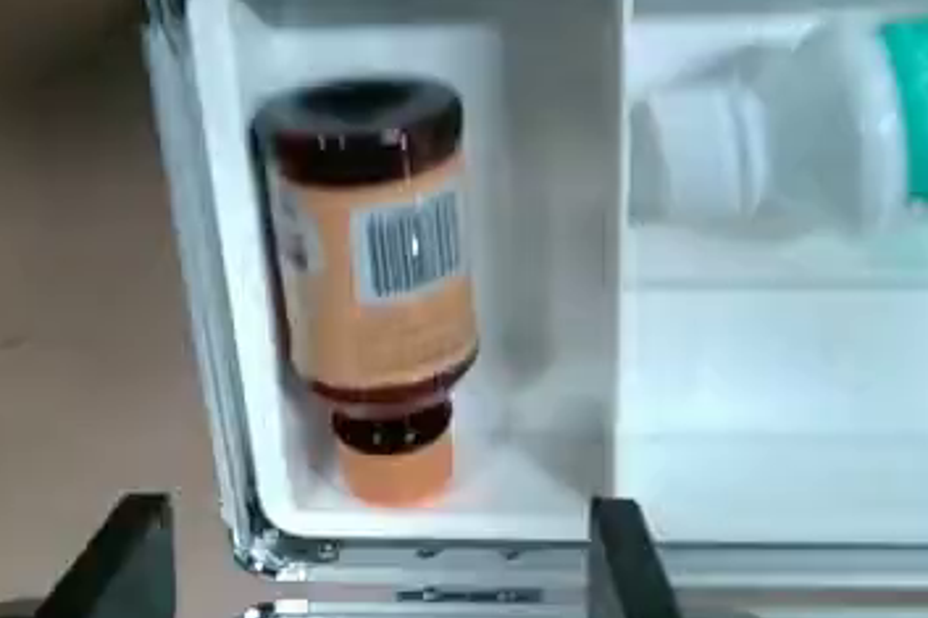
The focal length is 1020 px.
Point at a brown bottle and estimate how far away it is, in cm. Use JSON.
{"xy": [361, 153], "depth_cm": 20.8}
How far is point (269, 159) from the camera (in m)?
0.22
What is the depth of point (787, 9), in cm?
22.9
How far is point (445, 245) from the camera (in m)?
0.22
